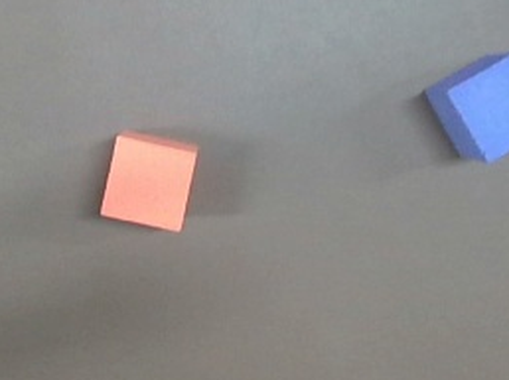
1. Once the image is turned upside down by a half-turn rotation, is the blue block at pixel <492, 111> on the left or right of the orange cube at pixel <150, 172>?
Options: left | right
left
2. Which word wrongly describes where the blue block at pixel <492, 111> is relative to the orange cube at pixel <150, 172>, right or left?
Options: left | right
left
